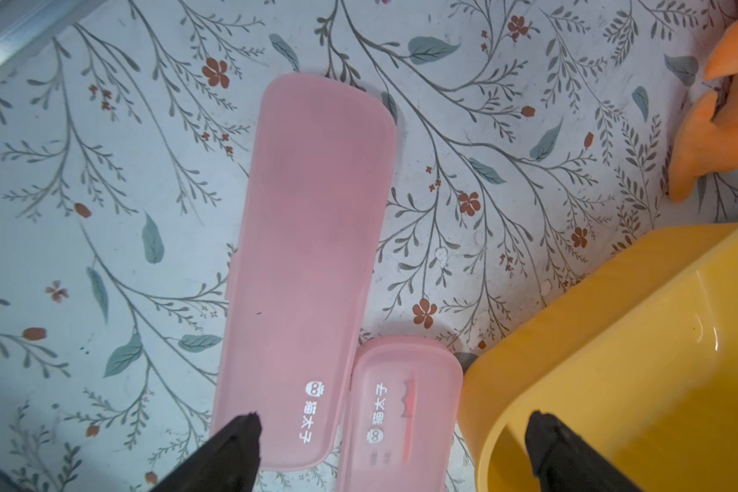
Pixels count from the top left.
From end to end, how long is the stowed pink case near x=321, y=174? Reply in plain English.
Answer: At full length, the stowed pink case near x=321, y=174 measures close to 23.0 cm.
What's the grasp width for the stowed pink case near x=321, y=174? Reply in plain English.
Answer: The real width of the stowed pink case near x=321, y=174 is roughly 8.2 cm.
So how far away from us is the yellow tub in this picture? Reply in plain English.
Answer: Looking through the camera, the yellow tub is about 24.2 cm away.
